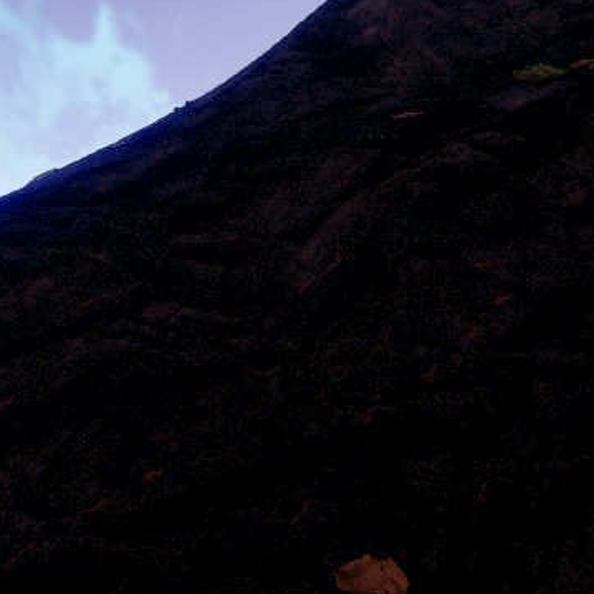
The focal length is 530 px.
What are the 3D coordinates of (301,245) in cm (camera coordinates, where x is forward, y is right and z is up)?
(531, 5, 55)

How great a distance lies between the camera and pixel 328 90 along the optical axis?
7900mm

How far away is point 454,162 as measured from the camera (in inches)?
205

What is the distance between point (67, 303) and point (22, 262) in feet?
3.32

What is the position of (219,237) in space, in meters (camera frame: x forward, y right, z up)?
(5.69, -0.84, 0.68)

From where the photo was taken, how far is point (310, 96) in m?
7.82

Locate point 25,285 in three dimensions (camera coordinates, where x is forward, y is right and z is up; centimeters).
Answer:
(544, -278, 15)

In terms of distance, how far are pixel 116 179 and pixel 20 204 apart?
4.23 feet

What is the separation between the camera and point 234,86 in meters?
8.72

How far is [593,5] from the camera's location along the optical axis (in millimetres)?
8436

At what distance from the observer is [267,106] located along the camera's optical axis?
25.7ft

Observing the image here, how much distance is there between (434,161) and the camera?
529 cm

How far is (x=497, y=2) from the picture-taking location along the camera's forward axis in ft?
30.0

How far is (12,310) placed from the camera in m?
5.18

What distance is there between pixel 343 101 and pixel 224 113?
1865 millimetres
